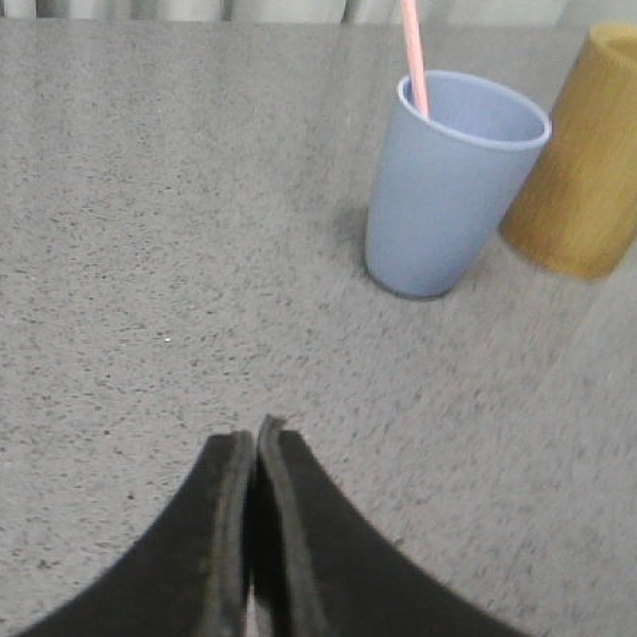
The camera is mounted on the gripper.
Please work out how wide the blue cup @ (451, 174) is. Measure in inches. 2.7 inches
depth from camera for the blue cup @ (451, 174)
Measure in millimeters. 342 millimeters
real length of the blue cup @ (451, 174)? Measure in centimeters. 12.2 centimeters
